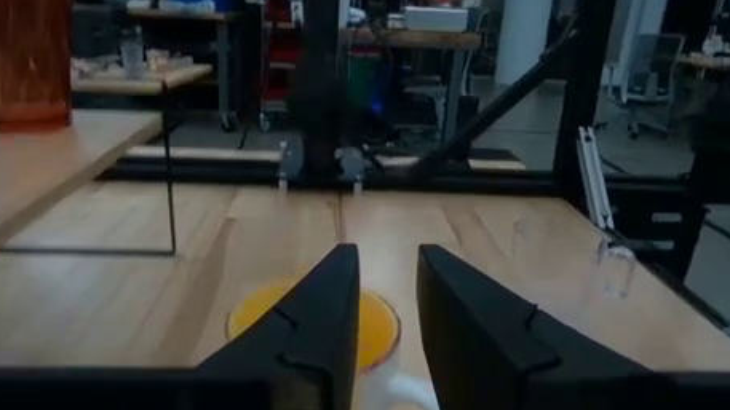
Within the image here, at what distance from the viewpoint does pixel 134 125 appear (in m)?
0.448

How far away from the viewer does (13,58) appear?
0.384m

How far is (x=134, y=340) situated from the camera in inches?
16.21

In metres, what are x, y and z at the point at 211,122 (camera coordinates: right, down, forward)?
(-1.216, -0.658, 4.038)

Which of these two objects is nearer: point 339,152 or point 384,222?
point 384,222

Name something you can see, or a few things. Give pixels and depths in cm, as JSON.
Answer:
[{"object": "mug", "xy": [379, 331], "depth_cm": 26.8}]

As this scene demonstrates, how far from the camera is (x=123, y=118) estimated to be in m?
0.463

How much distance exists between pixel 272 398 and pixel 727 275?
293.8cm

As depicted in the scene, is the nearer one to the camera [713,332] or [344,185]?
[713,332]

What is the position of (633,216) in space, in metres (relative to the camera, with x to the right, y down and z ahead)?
(0.403, 0.016, 0.788)

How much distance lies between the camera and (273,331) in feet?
0.226

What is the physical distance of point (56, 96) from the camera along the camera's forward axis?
0.413 metres

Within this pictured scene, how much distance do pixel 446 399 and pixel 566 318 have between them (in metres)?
0.435

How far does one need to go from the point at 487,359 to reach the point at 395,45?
230.0 cm

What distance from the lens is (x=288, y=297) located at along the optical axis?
80 millimetres

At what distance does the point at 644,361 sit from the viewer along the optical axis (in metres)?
0.433

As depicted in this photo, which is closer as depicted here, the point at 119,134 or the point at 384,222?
the point at 119,134

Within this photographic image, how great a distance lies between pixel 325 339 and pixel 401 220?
0.608 meters
